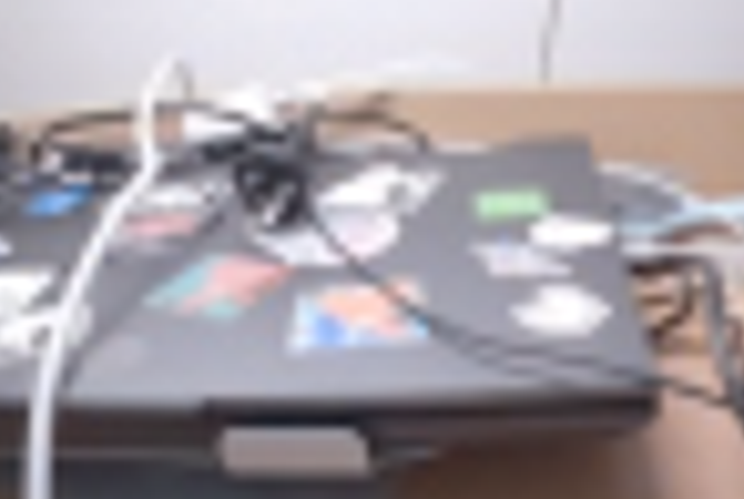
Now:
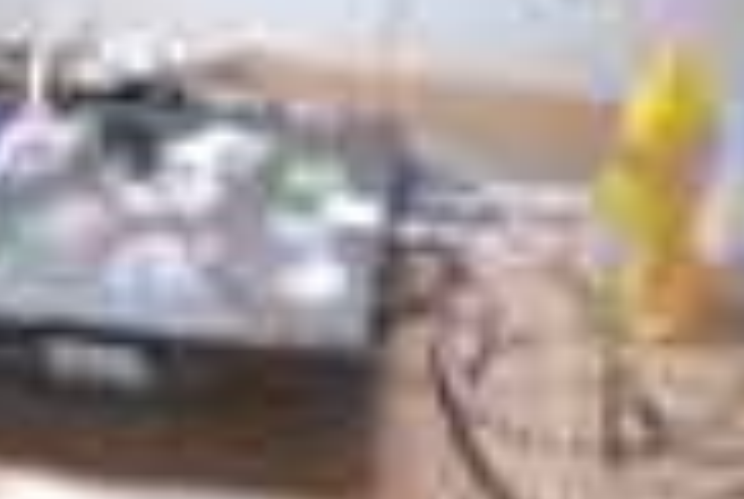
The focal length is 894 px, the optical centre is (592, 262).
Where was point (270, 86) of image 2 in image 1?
[416, 123]
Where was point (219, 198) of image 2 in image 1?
[400, 239]
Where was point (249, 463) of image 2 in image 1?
out of view
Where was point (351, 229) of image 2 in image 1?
[579, 250]
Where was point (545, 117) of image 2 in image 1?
[735, 116]
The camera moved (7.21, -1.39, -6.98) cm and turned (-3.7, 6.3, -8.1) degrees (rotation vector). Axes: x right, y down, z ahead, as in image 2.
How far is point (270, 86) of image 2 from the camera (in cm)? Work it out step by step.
In image 1: (416, 123)
Lens distortion: too large to triangulate
Depth ≈ 55.7 cm
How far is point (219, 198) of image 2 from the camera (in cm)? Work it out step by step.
In image 1: (400, 239)
Lens distortion: too large to triangulate
Depth ≈ 40.3 cm
